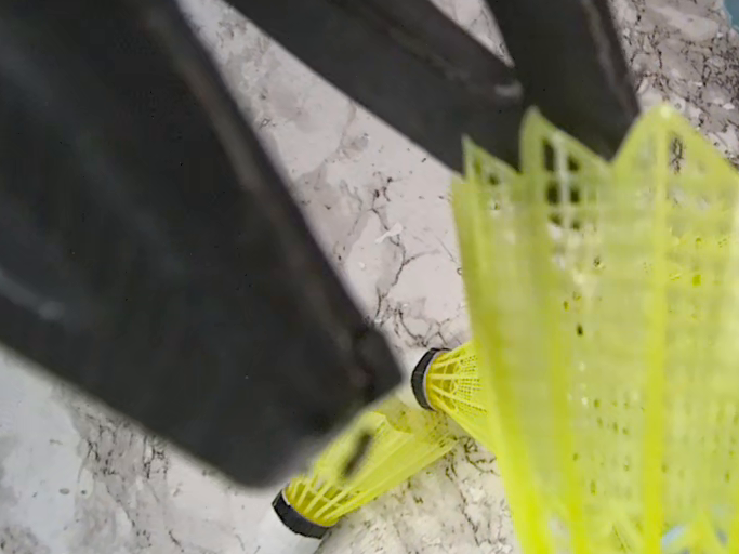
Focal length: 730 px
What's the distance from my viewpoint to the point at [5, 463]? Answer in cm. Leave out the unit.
41.6
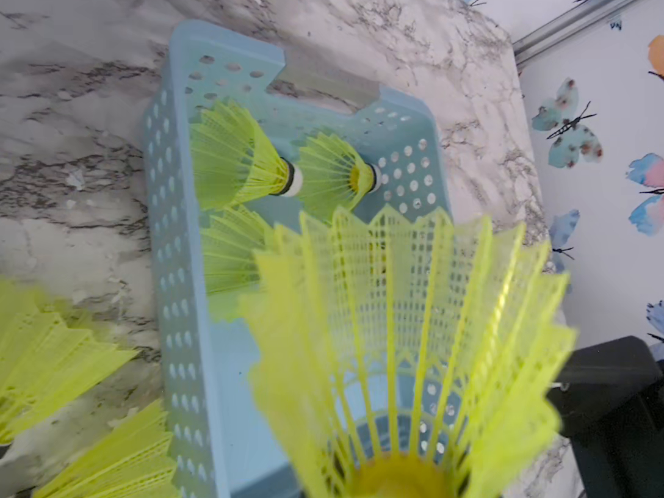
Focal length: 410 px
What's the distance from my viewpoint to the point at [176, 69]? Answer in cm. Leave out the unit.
21.0
